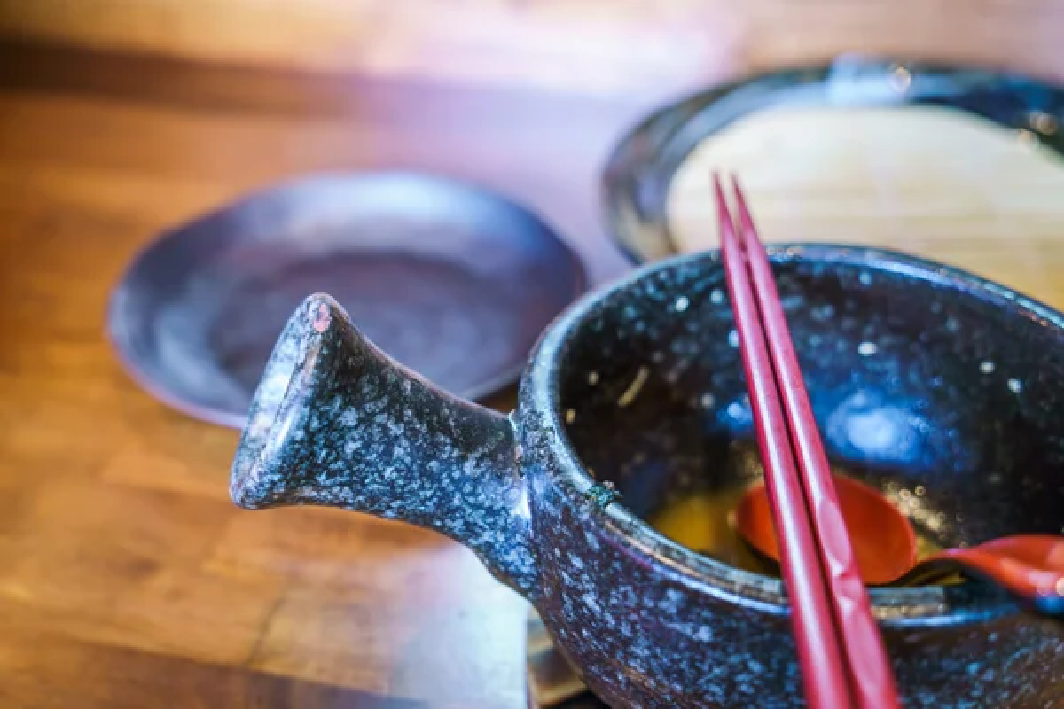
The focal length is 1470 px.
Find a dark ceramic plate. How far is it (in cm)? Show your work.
Position in the image: (357, 254)
Edges: (109, 314), (577, 261)
Span in pixels = √((577 - 109)² + (314 - 261)²) = 471 px
Real span ≈ 14.5 cm
Distance = focal length × real span / span in pixels = 1470 × 14.5 / 471 = 45.3 cm
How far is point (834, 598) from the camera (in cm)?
23.9
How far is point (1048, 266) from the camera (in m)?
0.437
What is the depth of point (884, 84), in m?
0.527
